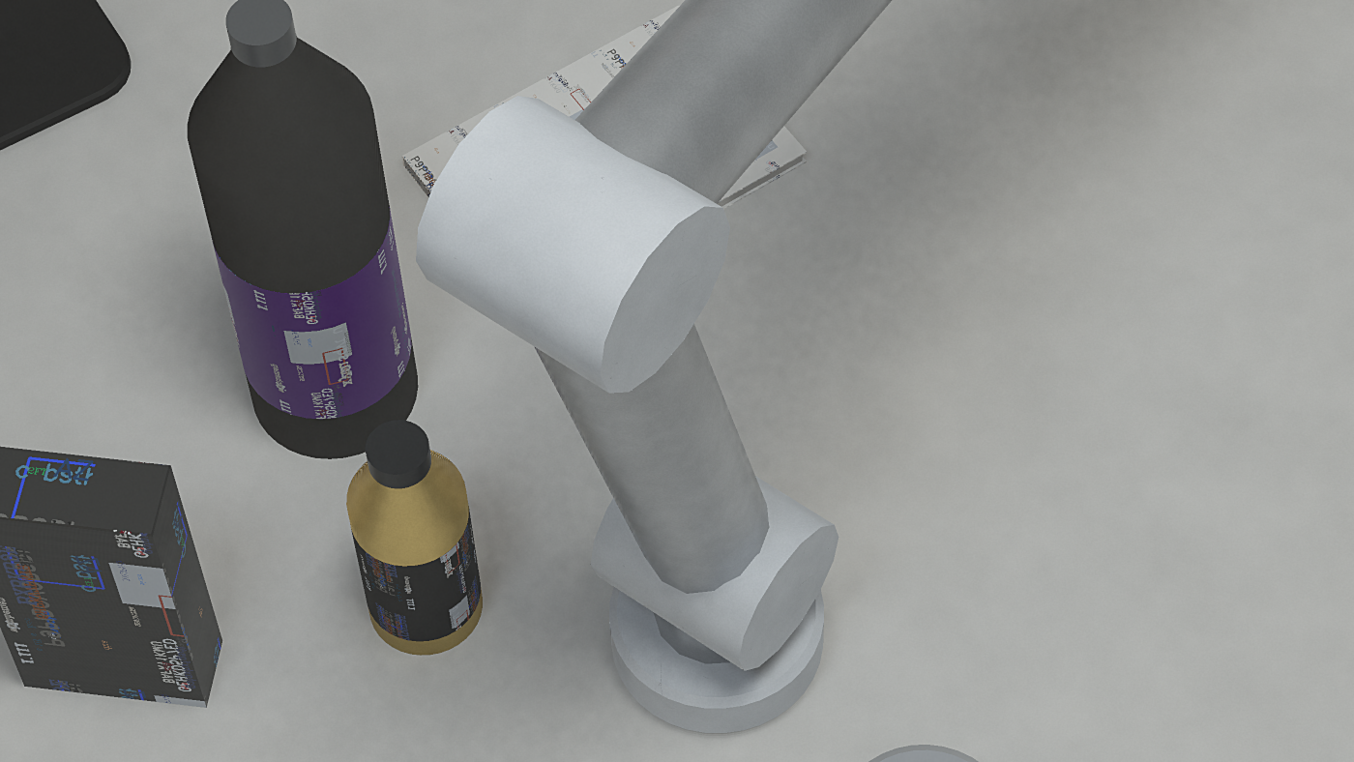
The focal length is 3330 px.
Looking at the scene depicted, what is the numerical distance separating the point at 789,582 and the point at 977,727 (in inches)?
5.67

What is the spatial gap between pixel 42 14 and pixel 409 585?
1.548ft

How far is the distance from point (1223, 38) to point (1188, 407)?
0.247 meters

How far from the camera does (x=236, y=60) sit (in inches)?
59.33

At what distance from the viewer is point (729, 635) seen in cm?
155.7

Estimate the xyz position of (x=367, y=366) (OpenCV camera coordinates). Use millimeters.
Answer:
(-156, -8, 1677)

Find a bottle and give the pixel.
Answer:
[303,236]

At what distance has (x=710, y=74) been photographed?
128.1cm

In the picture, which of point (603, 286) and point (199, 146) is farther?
point (199, 146)

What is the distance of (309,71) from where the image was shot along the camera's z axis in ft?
4.992

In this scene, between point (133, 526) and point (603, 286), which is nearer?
point (603, 286)

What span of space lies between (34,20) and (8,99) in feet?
0.184

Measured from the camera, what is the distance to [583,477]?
1.727m

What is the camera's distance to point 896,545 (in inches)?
66.95

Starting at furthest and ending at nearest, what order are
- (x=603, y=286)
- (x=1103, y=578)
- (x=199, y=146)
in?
(x=1103, y=578)
(x=199, y=146)
(x=603, y=286)

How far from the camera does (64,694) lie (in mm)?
1666

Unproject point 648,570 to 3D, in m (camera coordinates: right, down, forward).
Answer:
(-0.013, 0.089, 1.568)

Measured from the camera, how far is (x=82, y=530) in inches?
59.77
